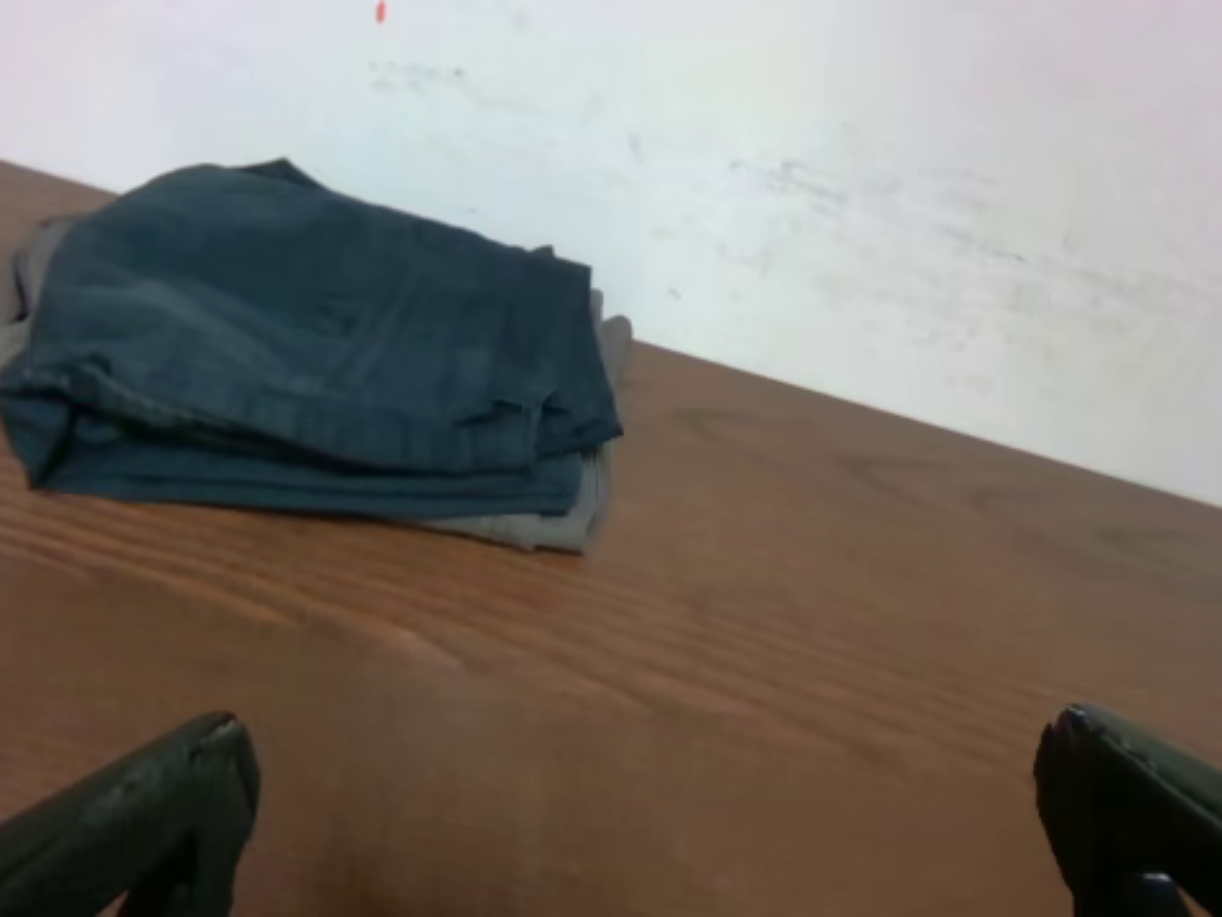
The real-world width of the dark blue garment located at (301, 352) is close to 10.1 inches.
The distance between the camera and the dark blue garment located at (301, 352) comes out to 15.0 inches.
